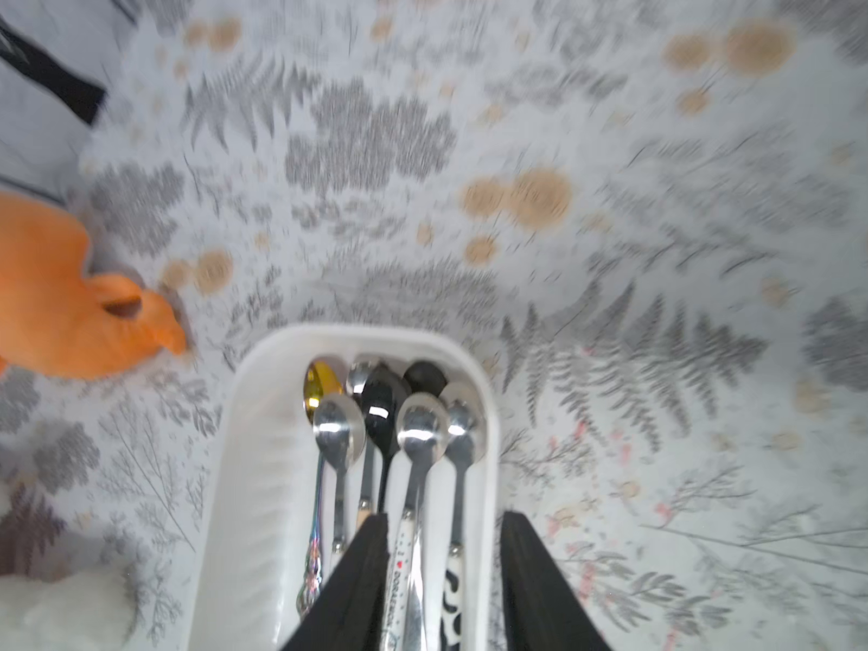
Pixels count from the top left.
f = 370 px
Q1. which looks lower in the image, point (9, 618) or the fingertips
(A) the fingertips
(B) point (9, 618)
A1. (B)

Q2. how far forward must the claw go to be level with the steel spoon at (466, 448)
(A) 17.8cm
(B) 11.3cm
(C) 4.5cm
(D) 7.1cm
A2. (B)

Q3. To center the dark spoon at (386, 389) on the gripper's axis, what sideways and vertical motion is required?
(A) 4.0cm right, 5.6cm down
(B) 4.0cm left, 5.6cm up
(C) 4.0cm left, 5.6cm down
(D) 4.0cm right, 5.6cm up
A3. (C)

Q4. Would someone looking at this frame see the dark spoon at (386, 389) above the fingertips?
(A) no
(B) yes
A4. (B)

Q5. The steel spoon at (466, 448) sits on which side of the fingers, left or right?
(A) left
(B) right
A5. (B)

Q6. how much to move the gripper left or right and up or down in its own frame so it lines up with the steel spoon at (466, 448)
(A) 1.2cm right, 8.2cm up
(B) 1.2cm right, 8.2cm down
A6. (B)

